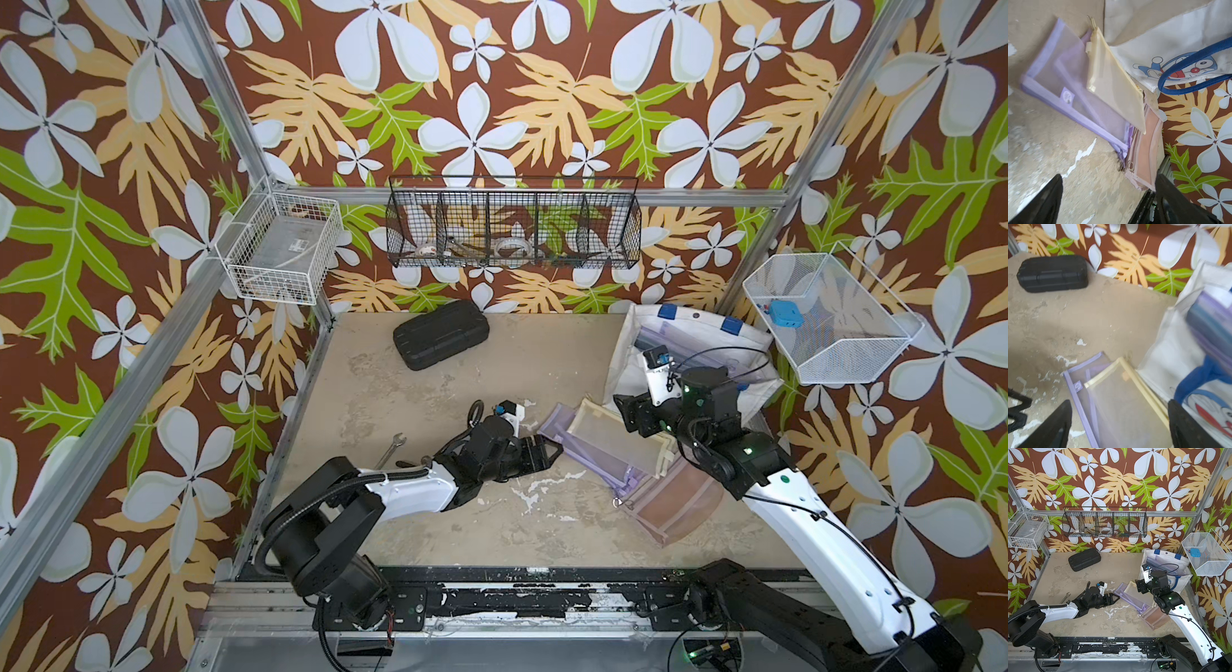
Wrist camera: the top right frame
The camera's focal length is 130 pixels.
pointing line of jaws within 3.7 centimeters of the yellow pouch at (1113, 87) Yes
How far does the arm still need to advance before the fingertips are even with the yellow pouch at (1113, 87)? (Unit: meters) 0.163
